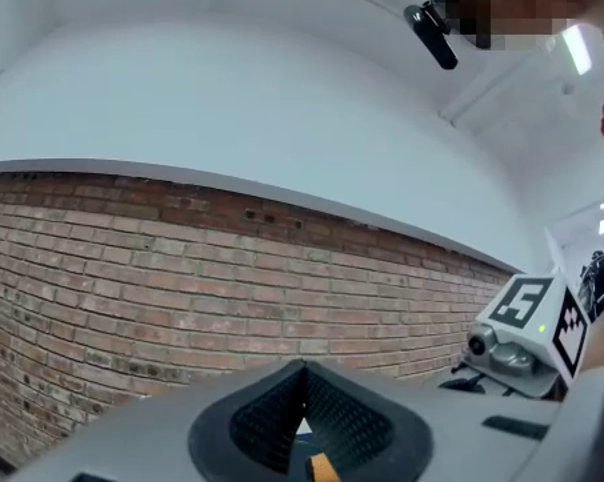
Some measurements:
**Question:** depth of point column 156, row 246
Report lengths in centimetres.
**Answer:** 60.6 cm.

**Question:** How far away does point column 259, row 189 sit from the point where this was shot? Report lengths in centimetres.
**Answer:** 70.3 cm.

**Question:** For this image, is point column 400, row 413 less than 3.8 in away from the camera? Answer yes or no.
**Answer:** Yes.

